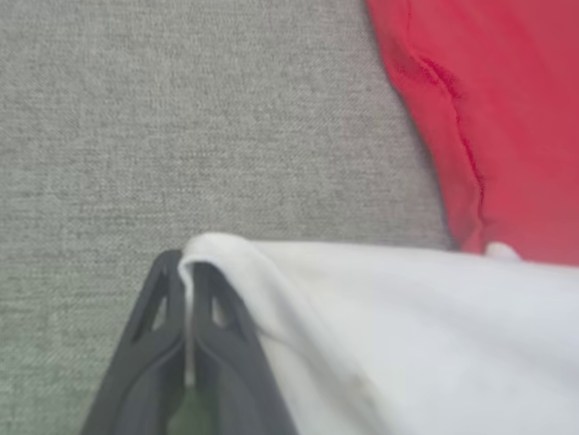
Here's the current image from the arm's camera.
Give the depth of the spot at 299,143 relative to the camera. 14.1 cm
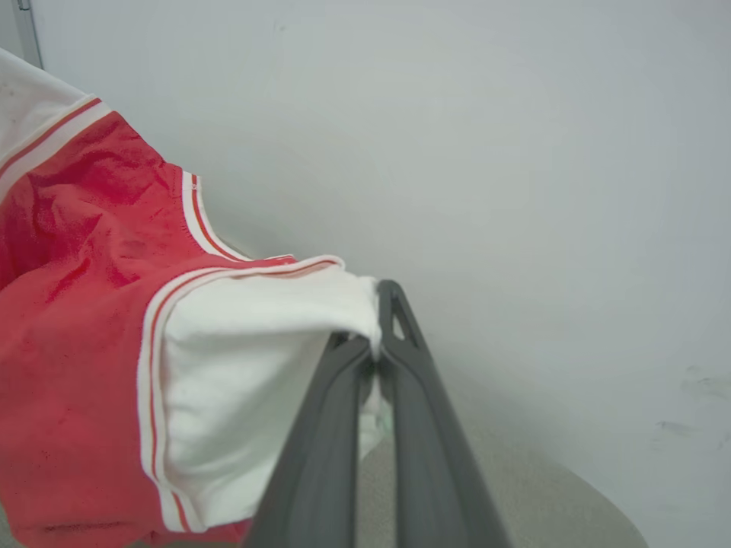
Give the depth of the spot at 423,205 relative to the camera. 51.8 cm
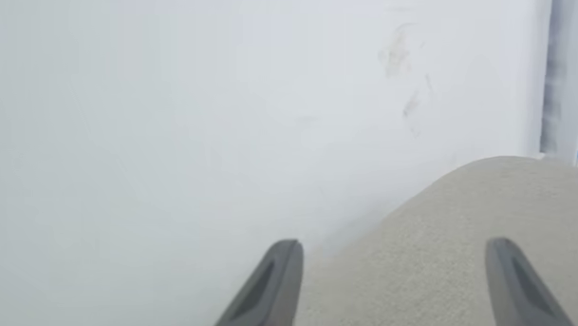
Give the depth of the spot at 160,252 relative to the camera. 51.9 cm
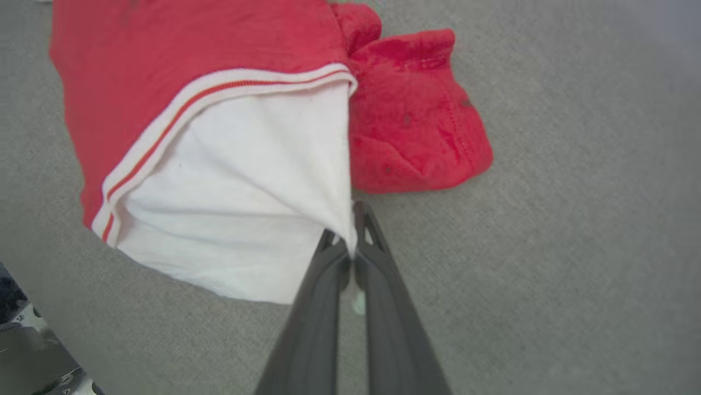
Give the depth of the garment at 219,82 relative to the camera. 11.7 cm
